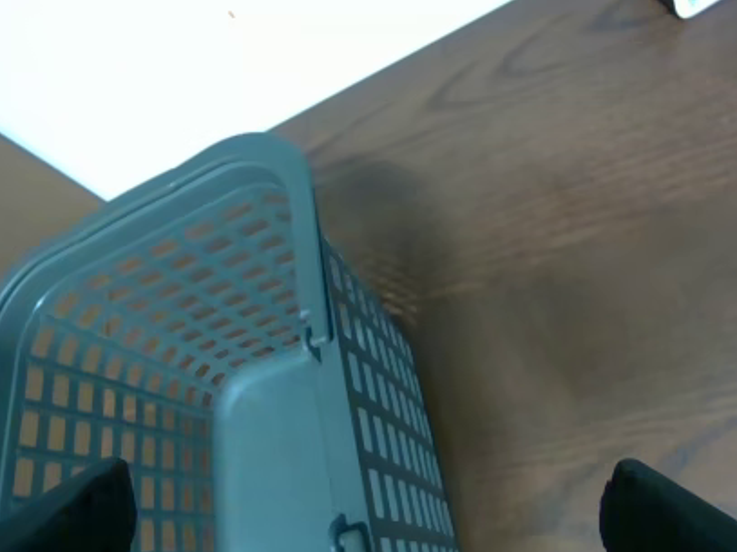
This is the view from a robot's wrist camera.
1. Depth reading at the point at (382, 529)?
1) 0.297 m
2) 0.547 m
1
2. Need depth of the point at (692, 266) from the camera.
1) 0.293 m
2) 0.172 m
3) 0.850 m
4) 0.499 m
4
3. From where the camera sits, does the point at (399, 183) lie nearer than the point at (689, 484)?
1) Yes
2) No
2
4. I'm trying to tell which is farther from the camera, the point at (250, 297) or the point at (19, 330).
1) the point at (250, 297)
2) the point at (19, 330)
1
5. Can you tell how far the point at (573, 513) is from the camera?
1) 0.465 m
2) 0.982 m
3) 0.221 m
1
